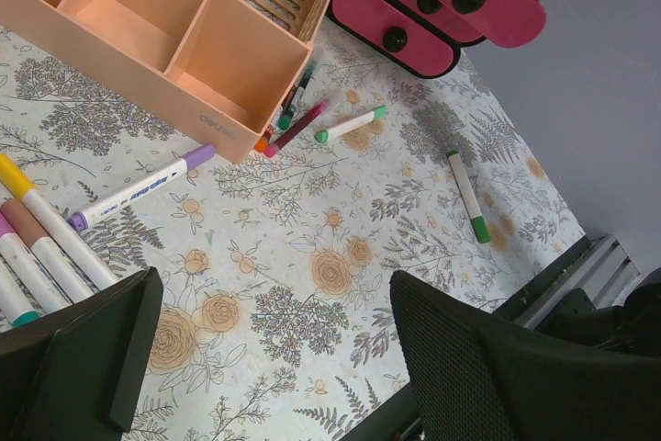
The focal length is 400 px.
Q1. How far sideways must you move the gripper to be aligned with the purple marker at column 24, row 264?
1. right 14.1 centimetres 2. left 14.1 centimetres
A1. 2

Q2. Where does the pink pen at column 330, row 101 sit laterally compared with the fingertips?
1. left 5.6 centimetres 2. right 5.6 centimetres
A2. 2

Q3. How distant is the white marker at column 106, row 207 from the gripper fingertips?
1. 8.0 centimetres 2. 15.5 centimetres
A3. 2

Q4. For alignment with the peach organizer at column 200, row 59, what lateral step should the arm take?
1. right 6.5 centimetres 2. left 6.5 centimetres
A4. 2

